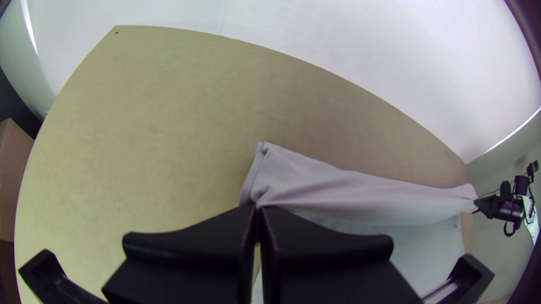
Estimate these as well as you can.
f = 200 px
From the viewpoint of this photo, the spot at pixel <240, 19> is 25.1 cm away.
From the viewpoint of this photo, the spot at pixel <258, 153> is 20.5 cm away.
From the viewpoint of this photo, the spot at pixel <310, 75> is 28.7 cm away.
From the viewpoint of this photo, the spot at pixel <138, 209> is 15.0 cm away.
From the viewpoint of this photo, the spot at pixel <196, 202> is 16.9 cm away.
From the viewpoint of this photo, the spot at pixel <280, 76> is 26.5 cm away.
